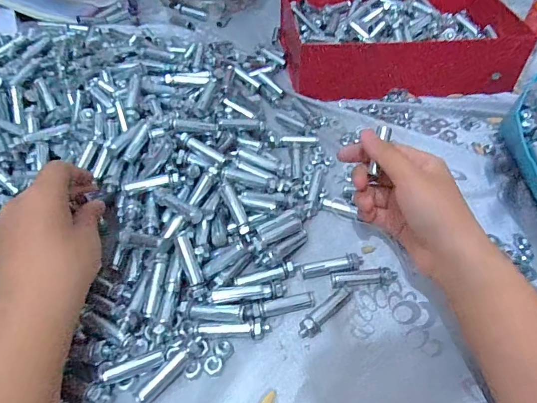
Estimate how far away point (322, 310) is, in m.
0.308
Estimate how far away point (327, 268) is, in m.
0.335
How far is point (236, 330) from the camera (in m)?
0.294
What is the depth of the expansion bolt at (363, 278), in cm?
33.9
